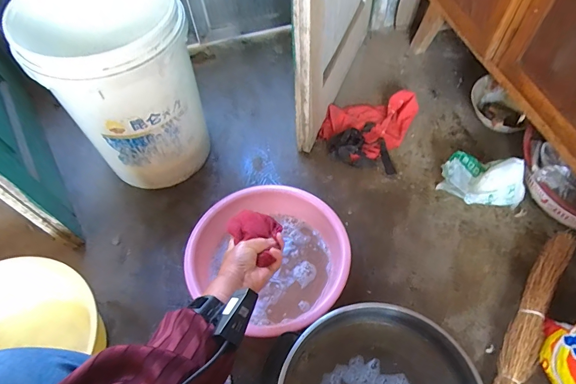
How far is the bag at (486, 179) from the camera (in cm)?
85.3
